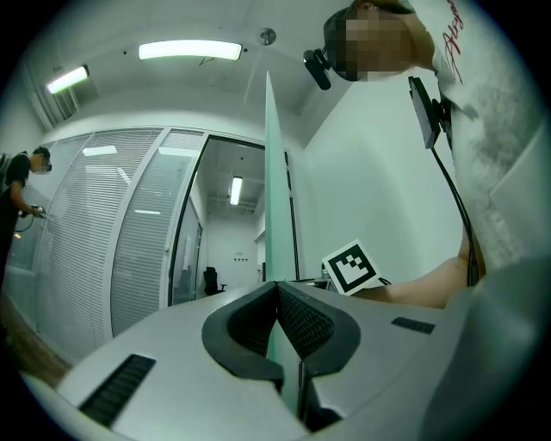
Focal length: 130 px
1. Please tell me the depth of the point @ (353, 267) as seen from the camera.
approximately 0.17 meters
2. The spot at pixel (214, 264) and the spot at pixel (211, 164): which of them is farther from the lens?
the spot at pixel (214, 264)
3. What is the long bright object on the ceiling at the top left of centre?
It is a ceiling light.
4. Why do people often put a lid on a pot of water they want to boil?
A lid keeps the heat in, so the water boils sooner.
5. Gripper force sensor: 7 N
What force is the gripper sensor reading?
The gripper force sensor reads 7 N.
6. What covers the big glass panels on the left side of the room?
They have thin horizontal stripes from the blinds.
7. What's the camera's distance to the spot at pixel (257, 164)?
approximately 3.20 meters
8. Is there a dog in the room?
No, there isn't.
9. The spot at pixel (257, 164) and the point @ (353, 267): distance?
approximately 3.42 meters
